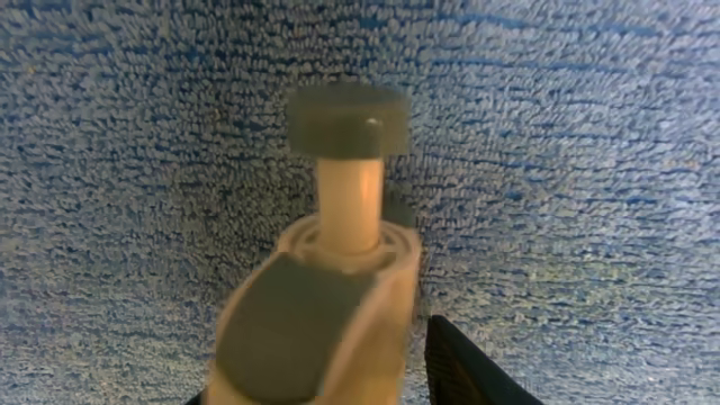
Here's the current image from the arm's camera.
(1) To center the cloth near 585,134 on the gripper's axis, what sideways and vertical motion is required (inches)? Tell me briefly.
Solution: Go 1.9 inches right and 2.1 inches up.
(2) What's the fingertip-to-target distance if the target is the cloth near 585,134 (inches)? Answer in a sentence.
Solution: The distance separating the cloth near 585,134 from the fingertips is 2.9 inches.
